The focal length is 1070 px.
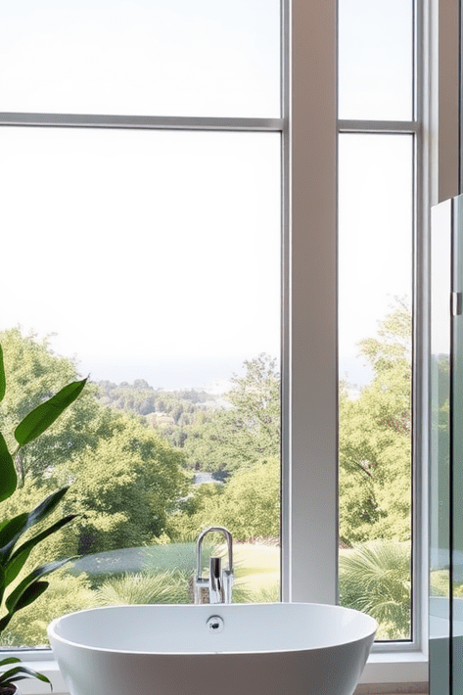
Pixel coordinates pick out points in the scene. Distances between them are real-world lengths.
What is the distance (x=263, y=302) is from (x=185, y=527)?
101 cm

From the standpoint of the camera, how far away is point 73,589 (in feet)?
14.4

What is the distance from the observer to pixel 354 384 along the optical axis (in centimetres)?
453

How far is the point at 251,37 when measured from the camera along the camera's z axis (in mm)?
4595

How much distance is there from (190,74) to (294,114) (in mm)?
487

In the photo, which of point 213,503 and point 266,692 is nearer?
point 266,692

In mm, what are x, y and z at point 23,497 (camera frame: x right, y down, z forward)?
(-867, 626, 4401)

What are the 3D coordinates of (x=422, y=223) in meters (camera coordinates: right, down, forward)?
(0.81, -0.52, 4.60)

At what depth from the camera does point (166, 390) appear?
4.49m

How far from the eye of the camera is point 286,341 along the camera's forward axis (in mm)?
4553

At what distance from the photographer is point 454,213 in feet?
9.94

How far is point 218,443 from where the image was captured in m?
4.51

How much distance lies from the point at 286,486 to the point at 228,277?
92cm

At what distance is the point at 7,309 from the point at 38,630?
1350 mm

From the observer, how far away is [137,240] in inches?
178

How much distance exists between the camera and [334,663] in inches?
132

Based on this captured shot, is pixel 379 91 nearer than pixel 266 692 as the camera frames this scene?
No

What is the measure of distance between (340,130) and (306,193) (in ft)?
1.12

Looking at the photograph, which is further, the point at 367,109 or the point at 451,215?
the point at 367,109

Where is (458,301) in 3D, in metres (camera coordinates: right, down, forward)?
(0.63, -0.12, 2.99)

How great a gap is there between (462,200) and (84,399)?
203 centimetres
